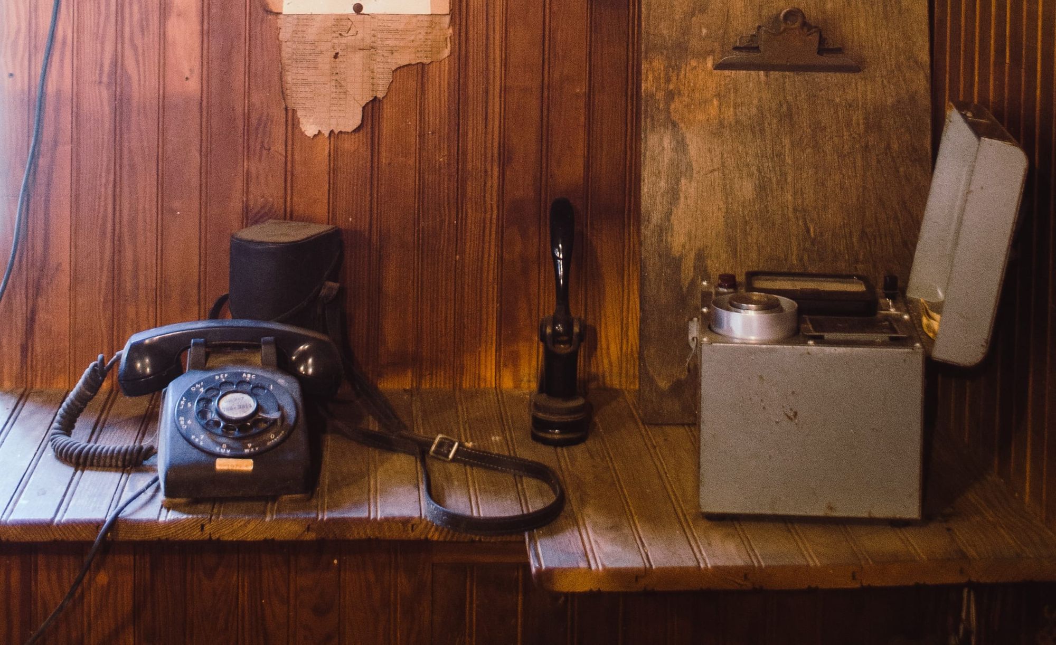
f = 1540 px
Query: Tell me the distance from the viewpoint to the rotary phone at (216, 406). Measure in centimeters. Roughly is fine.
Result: 162 centimeters
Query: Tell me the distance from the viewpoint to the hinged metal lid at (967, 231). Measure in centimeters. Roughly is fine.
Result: 154 centimeters
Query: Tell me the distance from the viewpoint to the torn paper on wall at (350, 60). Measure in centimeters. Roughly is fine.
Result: 187 centimeters
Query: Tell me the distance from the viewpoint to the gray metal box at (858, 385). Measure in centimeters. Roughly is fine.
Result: 152 centimeters
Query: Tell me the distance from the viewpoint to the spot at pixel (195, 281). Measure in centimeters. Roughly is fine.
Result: 190 centimeters
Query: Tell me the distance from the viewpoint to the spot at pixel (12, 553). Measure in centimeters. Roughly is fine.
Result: 170 centimeters
